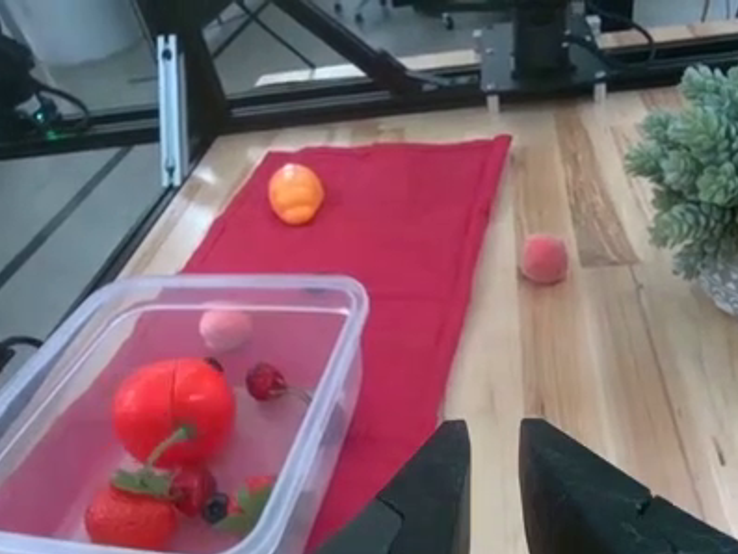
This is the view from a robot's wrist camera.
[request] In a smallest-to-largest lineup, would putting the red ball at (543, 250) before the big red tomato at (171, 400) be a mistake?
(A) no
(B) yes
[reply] (A)
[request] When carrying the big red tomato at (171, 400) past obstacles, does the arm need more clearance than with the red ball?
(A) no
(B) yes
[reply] (B)
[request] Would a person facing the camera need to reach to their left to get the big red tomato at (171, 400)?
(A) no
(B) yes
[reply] (A)
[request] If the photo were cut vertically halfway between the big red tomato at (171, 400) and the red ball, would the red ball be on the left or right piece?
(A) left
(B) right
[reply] (B)
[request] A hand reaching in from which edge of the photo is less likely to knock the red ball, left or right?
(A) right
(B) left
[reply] (B)
